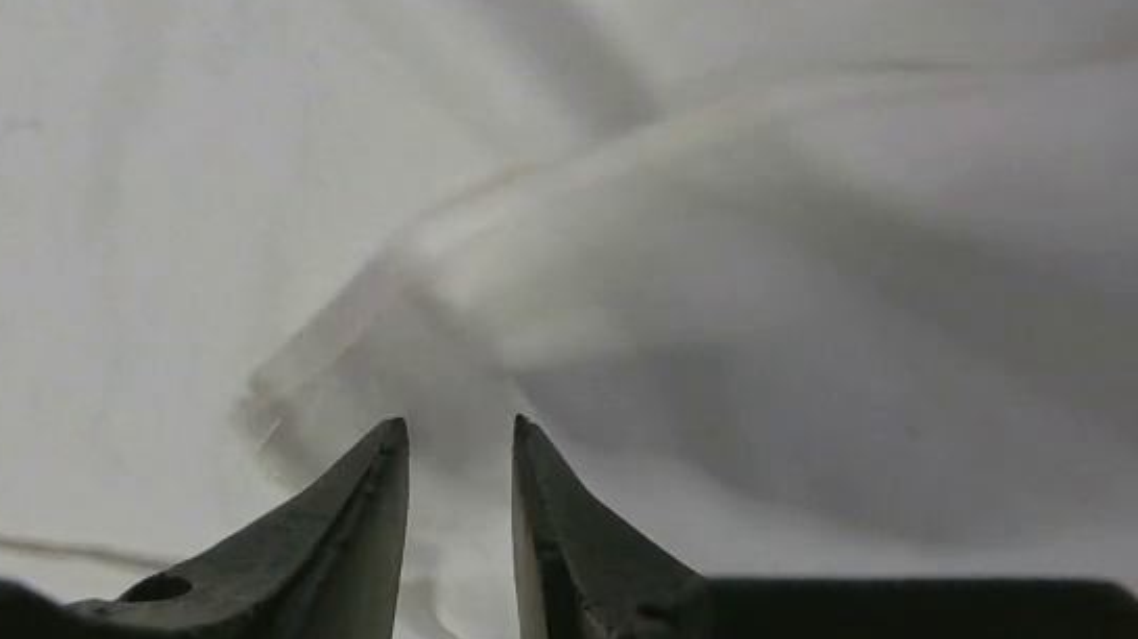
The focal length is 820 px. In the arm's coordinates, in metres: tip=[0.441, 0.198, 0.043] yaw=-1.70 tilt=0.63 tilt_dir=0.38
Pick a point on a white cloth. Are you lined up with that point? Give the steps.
White cloth: pixel (132, 92)
Going straight down, the gripper lands at: (504, 387)
Error right in the picture ≈ -0.084 m
Error up in the picture ≈ 0.059 m
Picture right, in the arm's axes = (cos(yaw), sin(yaw)) = (cos(-1.70), sin(-1.70)) = (-0.129, -0.992)
Picture up, in the arm's axes = (-sin(yaw), cos(yaw)) = (0.992, -0.129)
Move = error right · picture right + error up · picture up = -0.084 · (-0.129, -0.992) + 0.059 · (0.992, -0.129) = (0.069, 0.076) m
Goal = tip + move = (0.441, 0.198) + (0.069, 0.076) = (0.510, 0.274) m
Distance to move = √(0.069² + 0.076²) = 0.103 m
Lined up (within 0.02 m)? 0.103 ≥ 0.02, so no
